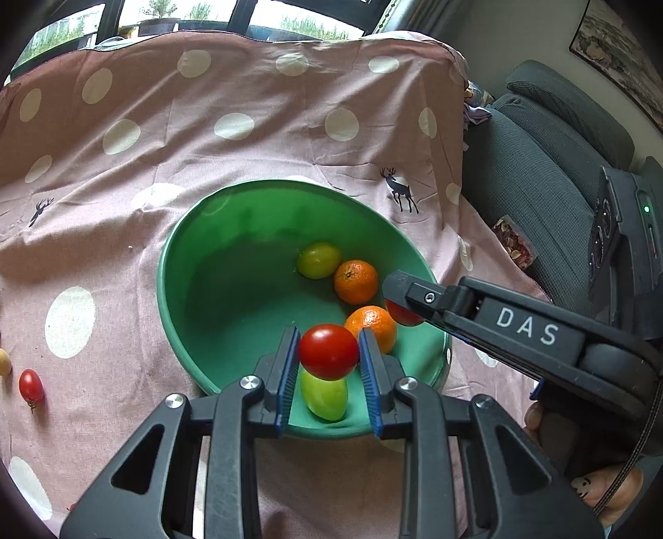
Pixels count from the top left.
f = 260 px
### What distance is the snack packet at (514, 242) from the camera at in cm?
44.3

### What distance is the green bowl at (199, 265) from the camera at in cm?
18.1

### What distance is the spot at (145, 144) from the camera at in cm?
26.5

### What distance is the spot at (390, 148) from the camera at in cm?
43.3

